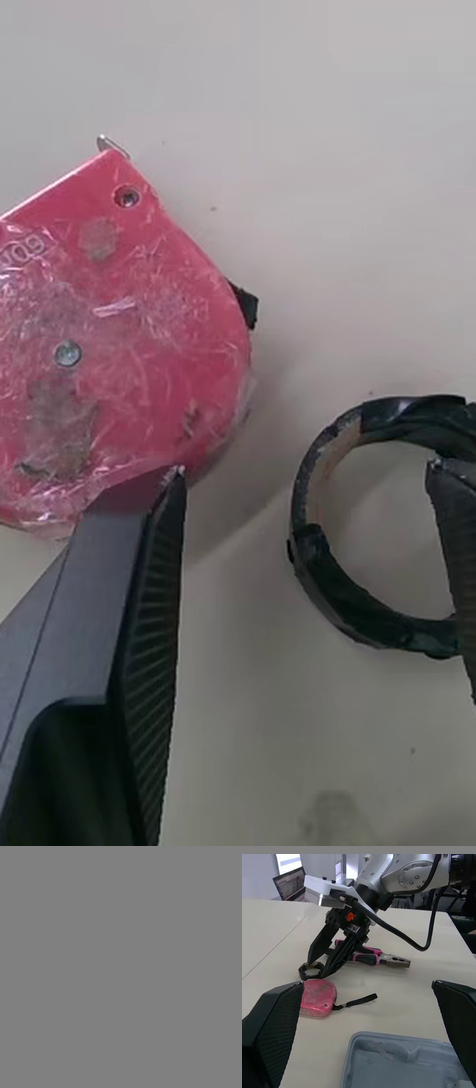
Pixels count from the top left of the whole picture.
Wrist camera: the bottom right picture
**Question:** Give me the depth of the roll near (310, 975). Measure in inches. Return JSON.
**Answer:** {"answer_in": 11.8}

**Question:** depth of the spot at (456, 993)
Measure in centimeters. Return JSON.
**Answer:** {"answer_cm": 8.2}

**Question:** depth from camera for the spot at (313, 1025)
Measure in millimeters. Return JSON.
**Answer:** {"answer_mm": 233}

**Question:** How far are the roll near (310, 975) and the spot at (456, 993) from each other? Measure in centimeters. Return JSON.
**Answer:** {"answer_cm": 24.8}

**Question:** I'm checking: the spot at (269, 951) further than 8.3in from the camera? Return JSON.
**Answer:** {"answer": true}

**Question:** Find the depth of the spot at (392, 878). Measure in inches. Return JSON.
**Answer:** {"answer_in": 10.1}

